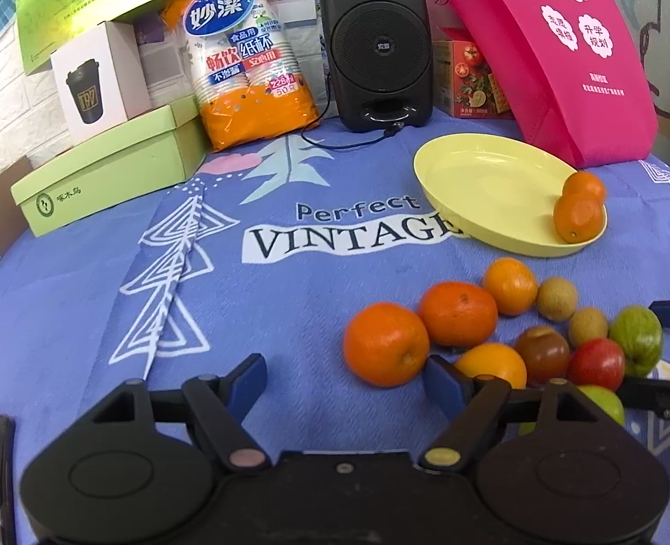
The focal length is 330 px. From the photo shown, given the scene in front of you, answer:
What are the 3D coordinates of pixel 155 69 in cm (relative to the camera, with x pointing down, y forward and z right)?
(-30.6, 37.8, -27.1)

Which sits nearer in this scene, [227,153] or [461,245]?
[461,245]

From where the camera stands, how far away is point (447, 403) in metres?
0.11

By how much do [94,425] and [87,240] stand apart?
321mm

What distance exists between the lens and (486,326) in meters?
0.15

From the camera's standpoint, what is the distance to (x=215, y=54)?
330 mm

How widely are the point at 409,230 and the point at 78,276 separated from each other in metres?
0.30

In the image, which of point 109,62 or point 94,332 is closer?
point 94,332

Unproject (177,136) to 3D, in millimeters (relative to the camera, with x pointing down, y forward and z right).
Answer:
(-151, 320, -175)

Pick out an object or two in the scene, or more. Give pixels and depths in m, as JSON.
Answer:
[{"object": "white cup box", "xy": [99, 78], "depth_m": 0.283}, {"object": "red carton", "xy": [469, 78], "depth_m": 0.360}, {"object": "green box", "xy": [108, 172], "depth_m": 0.317}, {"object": "black speaker", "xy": [375, 51], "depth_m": 0.323}, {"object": "pink bag", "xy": [567, 69], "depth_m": 0.265}, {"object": "yellow plate", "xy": [478, 181], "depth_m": 0.280}]

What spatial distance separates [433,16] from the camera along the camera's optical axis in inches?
15.30

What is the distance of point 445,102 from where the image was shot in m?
0.41

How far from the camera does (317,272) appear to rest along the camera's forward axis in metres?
0.22

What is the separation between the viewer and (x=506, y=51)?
28.1 centimetres

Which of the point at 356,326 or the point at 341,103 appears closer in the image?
the point at 356,326

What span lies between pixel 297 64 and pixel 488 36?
0.808 ft

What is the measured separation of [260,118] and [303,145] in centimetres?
7.0

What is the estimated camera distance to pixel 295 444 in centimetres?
13.5
